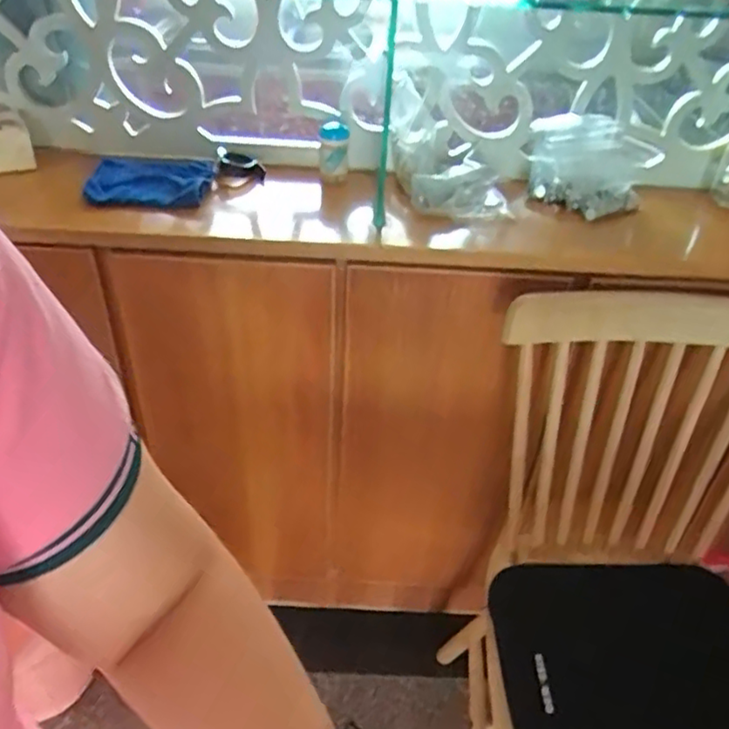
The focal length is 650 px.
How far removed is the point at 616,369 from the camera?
915 millimetres

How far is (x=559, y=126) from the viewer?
101.3cm

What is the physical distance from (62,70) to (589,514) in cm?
108.1

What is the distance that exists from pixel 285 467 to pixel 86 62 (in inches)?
27.68

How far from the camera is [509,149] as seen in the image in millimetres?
1069

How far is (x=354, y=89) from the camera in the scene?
3.630 ft

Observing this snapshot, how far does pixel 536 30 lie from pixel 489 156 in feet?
0.700

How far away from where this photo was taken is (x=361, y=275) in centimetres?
91.5

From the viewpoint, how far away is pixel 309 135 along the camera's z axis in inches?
40.83

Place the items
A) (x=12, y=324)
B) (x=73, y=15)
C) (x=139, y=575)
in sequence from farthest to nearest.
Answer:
(x=73, y=15)
(x=139, y=575)
(x=12, y=324)

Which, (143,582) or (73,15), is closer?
(143,582)

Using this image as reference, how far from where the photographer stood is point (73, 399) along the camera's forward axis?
9.99 inches

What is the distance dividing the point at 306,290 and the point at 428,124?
13.42 inches

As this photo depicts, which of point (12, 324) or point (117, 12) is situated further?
point (117, 12)

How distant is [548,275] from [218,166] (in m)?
0.541

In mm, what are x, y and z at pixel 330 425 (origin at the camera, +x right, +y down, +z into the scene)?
(-53, 96, 1034)

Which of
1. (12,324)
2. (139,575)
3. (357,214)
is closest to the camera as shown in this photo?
(12,324)

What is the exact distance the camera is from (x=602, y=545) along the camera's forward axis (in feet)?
3.494

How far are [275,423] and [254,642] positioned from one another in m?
0.709

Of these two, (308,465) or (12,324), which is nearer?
(12,324)

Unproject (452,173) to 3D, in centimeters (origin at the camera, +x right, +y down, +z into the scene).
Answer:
(13.9, -30.2, 103.6)

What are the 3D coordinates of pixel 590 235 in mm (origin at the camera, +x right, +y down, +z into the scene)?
(343, -195, 990)

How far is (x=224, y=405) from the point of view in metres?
1.027
